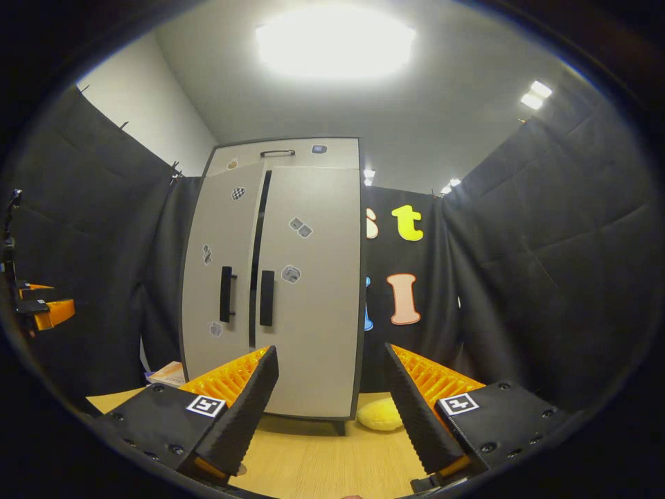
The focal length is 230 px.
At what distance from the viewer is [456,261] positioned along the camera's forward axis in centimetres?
115.9

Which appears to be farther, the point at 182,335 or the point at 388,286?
the point at 388,286

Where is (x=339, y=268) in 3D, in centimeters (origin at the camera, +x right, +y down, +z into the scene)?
(1.7, 5.5, 55.7)

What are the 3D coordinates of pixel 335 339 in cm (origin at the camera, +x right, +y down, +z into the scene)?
(0.9, 25.6, 51.5)

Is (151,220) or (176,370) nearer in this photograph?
(176,370)

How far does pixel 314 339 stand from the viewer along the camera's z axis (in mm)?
513

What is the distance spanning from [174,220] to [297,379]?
4.634ft

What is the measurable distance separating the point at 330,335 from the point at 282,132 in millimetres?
2977

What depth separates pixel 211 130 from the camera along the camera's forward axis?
245.1 centimetres

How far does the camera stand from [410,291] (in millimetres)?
1139

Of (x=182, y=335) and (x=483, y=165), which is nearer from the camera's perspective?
(x=182, y=335)

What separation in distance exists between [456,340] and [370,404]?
70.9 centimetres

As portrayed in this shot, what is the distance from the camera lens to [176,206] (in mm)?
1282

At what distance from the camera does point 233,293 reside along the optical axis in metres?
0.534

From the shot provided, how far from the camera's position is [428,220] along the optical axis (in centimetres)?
132.9

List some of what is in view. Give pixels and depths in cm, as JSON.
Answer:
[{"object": "cabinet", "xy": [273, 277], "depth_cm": 53.5}]

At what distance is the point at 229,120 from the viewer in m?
2.279

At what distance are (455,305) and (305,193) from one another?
3.473ft
